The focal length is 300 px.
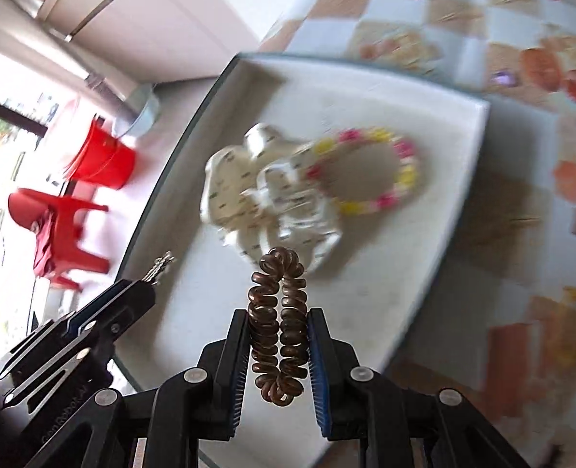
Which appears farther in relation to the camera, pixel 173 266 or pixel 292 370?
pixel 173 266

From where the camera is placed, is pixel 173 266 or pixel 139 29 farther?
pixel 139 29

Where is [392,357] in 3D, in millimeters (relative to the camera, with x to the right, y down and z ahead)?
(61, 71, 155)

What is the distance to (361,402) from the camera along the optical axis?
2.71 inches

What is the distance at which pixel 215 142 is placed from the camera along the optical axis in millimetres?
252

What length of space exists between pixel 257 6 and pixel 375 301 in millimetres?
621

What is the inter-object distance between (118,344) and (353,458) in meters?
0.218

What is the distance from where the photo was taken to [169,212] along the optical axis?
0.242 metres

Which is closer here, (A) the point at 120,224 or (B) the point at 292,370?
(B) the point at 292,370

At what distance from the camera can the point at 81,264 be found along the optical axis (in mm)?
1118

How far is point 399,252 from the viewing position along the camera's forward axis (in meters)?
0.166

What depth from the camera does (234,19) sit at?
0.708 m

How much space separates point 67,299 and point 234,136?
1.741 meters

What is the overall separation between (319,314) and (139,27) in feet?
4.006

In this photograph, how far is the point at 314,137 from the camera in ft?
0.685

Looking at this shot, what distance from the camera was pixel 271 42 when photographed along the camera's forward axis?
0.270 m

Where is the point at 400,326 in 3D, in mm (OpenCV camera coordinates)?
(65, 52, 156)

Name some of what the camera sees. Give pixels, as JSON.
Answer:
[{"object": "pink-and-yellow bead bracelet", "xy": [381, 171]}, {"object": "brown spiral hair tie", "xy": [278, 326]}]
